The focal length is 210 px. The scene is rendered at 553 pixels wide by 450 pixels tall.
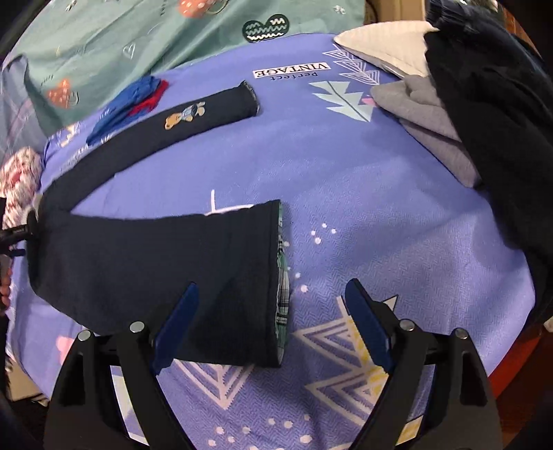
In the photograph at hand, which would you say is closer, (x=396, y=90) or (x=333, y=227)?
(x=333, y=227)

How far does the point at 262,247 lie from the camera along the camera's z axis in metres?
0.16

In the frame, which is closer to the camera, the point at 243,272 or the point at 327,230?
the point at 243,272

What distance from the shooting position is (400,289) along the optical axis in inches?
4.99

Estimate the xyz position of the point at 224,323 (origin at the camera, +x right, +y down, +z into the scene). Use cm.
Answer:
(-3.4, 6.7, 13.4)

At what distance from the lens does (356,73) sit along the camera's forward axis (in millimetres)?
362

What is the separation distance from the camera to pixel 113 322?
0.14 m

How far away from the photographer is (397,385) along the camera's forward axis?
42 millimetres

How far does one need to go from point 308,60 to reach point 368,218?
1.475 feet

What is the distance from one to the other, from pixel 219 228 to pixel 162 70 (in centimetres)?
62.4

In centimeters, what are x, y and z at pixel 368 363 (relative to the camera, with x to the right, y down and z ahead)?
(5.7, 8.3, 10.0)

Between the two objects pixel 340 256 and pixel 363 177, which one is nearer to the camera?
pixel 340 256

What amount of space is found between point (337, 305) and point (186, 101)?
1.483 ft

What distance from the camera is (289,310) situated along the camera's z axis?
0.14m

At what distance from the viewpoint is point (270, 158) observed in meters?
0.24

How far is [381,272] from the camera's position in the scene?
140 mm

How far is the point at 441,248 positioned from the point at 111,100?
0.89m
